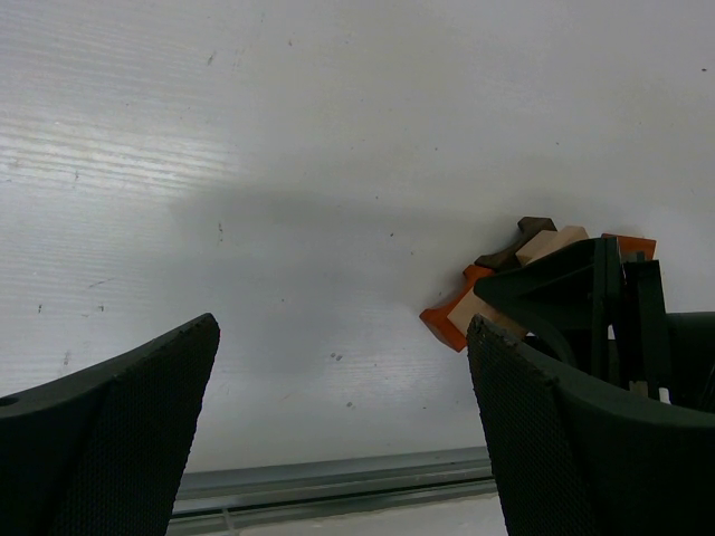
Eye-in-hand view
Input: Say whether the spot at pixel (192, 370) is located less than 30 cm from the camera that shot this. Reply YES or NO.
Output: YES
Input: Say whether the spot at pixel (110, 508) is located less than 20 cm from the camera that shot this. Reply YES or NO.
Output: YES
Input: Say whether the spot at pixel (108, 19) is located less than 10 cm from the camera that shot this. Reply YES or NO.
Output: NO
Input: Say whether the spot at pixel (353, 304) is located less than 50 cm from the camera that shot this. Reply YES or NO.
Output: YES
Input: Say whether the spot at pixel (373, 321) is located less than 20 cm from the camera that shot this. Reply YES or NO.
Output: NO
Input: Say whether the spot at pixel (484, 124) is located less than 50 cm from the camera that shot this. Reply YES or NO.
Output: YES
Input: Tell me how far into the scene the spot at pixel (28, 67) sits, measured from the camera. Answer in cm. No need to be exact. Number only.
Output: 23
